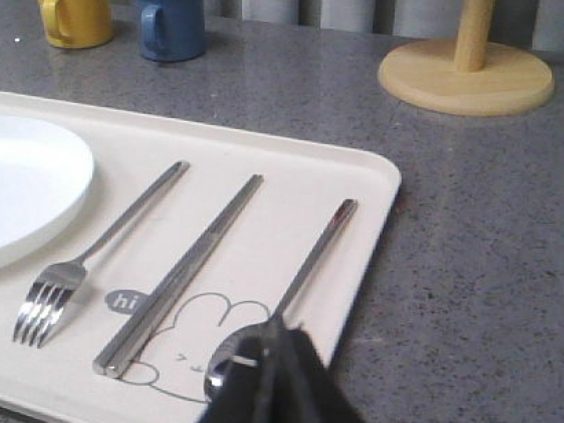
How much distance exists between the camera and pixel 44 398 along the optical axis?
1.001ft

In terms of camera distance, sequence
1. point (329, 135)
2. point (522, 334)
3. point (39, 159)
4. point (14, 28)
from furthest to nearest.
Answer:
point (14, 28)
point (329, 135)
point (39, 159)
point (522, 334)

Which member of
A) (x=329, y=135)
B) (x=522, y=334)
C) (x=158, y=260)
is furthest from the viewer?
(x=329, y=135)

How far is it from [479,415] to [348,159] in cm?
21.5

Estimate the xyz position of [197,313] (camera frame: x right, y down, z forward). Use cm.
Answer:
(-4.4, 5.3, 35.3)

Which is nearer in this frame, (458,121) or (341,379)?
(341,379)

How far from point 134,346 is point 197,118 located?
256 mm

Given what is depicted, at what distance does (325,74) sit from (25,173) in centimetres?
28.4

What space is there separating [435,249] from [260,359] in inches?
12.26

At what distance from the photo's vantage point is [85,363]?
324 mm

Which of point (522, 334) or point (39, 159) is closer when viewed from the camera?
point (522, 334)

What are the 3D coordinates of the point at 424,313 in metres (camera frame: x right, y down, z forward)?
(0.074, 0.053, 0.355)

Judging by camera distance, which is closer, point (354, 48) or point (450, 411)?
point (450, 411)

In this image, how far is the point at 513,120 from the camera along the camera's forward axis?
0.542 metres

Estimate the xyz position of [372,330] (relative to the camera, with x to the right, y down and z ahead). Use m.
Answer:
(0.045, 0.060, 0.345)

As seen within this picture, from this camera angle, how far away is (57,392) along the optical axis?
30.8cm

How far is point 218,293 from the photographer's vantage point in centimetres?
36.6

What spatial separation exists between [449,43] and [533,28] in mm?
95

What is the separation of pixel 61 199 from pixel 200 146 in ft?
0.370

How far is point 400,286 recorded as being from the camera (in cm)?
37.3

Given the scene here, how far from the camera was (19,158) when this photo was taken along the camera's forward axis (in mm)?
475

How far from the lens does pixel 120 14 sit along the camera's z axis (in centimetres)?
75.8

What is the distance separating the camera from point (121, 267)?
0.383 m
